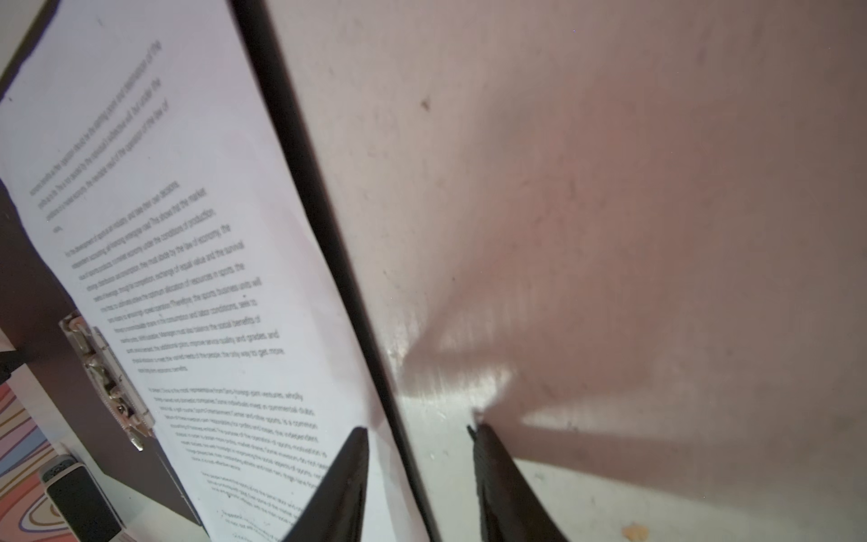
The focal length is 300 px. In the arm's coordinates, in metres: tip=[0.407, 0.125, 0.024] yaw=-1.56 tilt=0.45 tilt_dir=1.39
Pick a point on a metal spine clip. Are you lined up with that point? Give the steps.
Metal spine clip: at (107, 375)
Spot straight below the gripper: (425, 423)
Error right in the picture ~ -0.235 m
Error up in the picture ~ -0.060 m (as if seen from straight overhead; perspective puts the point's pixel above the landing spot)
Picture right, in the arm's axes = (cos(yaw), sin(yaw)) = (cos(-1.56), sin(-1.56)) = (0.011, -1.000)
Picture up, in the arm's axes = (-sin(yaw), cos(yaw)) = (1.000, 0.011)
Move = error right * picture right + error up * picture up = -0.235 * (0.011, -1.000) + (-0.060) * (1.000, 0.011) = (-0.063, 0.234) m
Target = tip + move = (0.407, 0.125) + (-0.063, 0.234) = (0.344, 0.359) m
Distance to move = sqrt((-0.063)**2 + 0.234**2) = 0.242 m
Lined up (within 0.02 m)? 0.242 >= 0.02, so no
